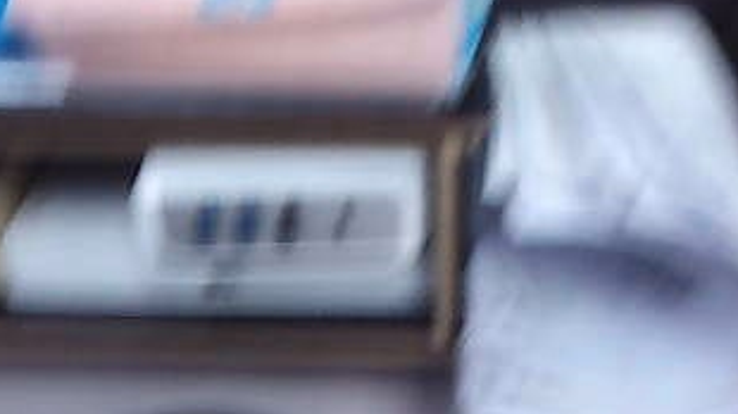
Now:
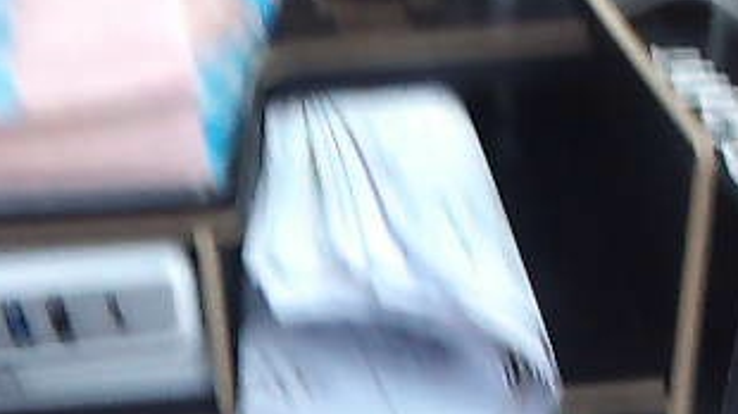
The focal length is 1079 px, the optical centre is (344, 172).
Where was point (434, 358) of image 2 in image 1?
[675, 291]
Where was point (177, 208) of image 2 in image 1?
[417, 116]
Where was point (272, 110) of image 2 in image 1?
[505, 25]
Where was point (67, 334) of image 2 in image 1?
[297, 237]
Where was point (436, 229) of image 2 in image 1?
[693, 157]
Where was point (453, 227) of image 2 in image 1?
[710, 156]
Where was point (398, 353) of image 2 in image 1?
[627, 285]
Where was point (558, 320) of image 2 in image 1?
out of view
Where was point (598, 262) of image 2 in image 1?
out of view
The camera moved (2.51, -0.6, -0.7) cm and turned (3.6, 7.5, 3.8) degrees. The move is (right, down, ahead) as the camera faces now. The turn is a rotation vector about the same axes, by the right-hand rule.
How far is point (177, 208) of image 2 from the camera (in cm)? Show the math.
Same point in image 1: (417, 116)
Lens distortion: small
Without the rotation = (417, 116) rotated by (-3.6, -7.5, -3.8) degrees = (274, 184)
Shift in x = 274 - 177 = 97 px
Pixels from centre = 274 - 344 = -70 px
Depth = (focal length × move right - pixels from centre × move ahead) / shift = (1079 × 2.51 - (-70) × (-0.7)) / 97 = (2708.29 - 49) / 97 = 2659.29 / 97 = 27.4 cm
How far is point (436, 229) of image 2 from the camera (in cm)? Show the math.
Same point in image 1: (693, 157)
Lens distortion: small
Without the rotation = (693, 157) rotated by (-3.6, -7.5, -3.8) degrees = (543, 206)
Shift in x = 543 - 436 = 107 px
Pixels from centre = 543 - 344 = 199 px
Depth = (focal length × move right - pixels from centre × move ahead) / shift = (1079 × 2.51 - 199 × (-0.7)) / 107 = (2708.29 - (-139.3)) / 107 = 2847.59 / 107 = 26.6 cm
